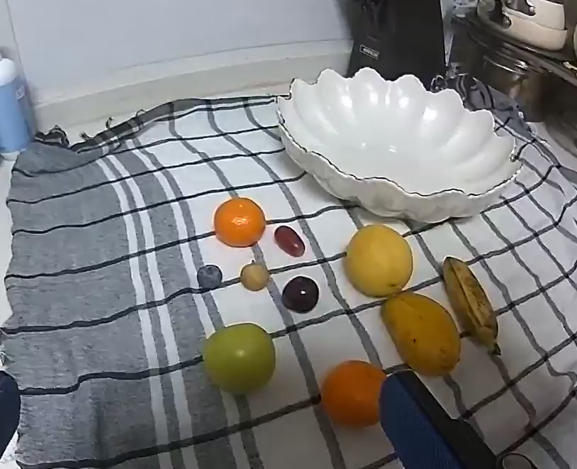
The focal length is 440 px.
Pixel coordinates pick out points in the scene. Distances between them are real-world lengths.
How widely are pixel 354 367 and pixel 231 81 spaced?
503mm

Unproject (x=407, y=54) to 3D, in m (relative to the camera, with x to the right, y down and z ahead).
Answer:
(0.195, -0.275, 0.626)

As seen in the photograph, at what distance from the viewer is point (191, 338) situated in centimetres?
31.8

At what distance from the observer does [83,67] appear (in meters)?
0.527

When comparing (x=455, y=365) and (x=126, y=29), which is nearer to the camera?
(x=455, y=365)

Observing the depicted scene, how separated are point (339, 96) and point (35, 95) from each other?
0.419 m

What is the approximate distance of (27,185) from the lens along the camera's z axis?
0.434 meters

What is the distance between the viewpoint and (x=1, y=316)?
312mm

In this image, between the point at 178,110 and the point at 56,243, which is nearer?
the point at 56,243

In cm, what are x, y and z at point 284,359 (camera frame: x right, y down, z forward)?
(-0.1, 9.1, 31.3)

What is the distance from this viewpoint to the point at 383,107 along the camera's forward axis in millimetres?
569

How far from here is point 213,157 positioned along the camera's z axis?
50.2 cm

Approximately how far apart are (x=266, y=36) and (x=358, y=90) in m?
0.184

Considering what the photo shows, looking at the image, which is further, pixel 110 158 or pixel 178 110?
pixel 178 110

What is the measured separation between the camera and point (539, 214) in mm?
481

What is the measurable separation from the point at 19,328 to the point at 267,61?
528mm

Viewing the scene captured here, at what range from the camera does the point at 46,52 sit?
0.485m
